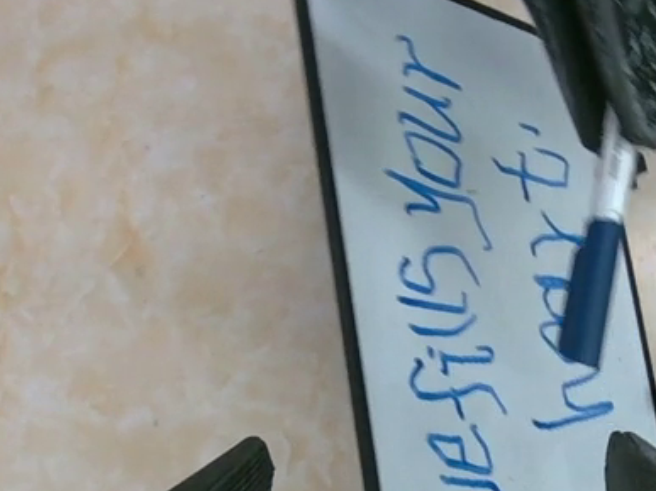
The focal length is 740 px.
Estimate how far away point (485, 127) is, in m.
0.367
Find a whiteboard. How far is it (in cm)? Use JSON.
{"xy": [455, 161], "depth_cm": 34.7}
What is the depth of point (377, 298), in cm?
29.9
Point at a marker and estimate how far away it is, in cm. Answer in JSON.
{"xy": [594, 263], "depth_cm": 20.4}
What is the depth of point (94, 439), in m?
0.472
